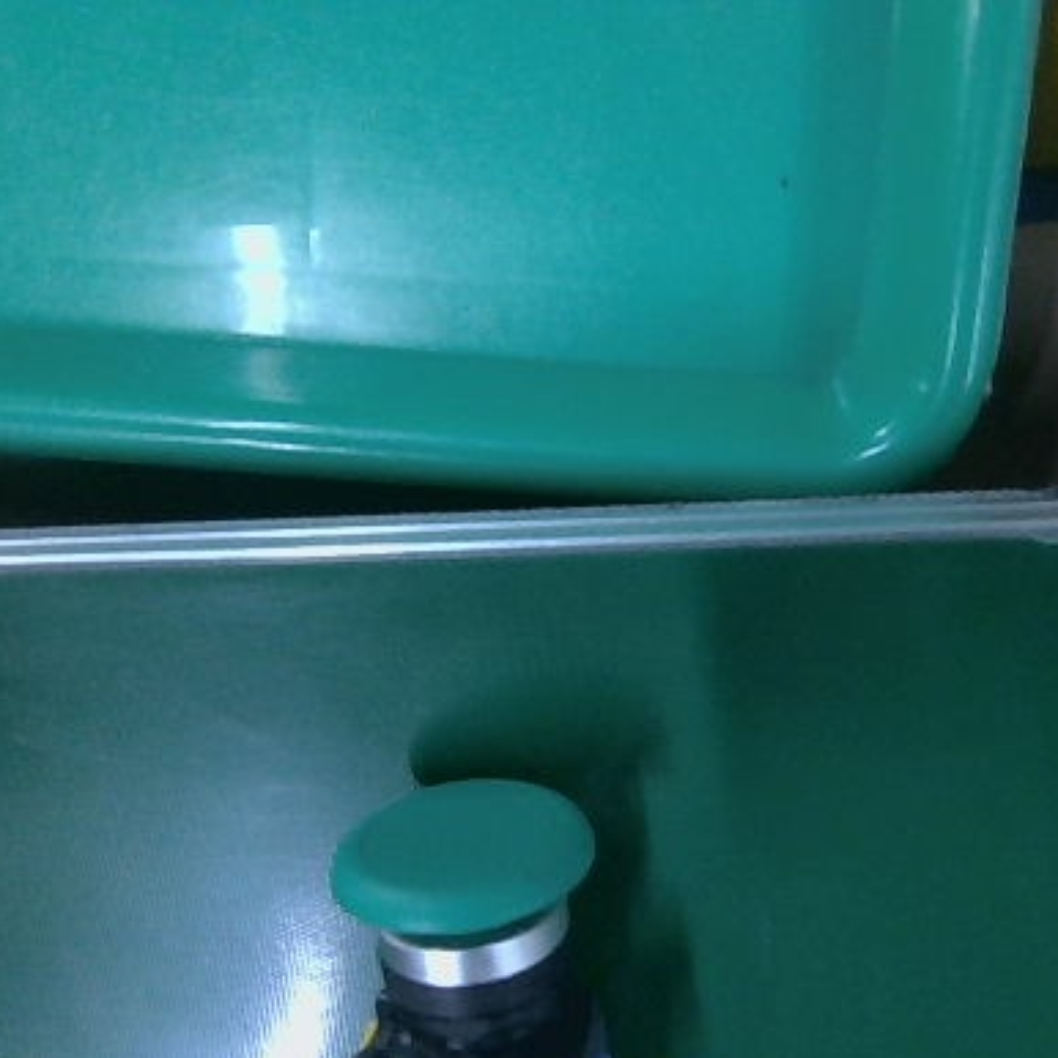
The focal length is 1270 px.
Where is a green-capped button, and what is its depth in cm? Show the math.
Location: (464, 856)
Edge pixels: (335, 857), (593, 857)
Size in pixels = 593 - 335 = 258 px
Actual size ~ 3.7 cm
Depth = focal length * actual size / size in pixels = 1270 * 3.7 / 258 = 18.2 cm
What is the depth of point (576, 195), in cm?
23.4
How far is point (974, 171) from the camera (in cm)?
20.6
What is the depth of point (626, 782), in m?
0.20
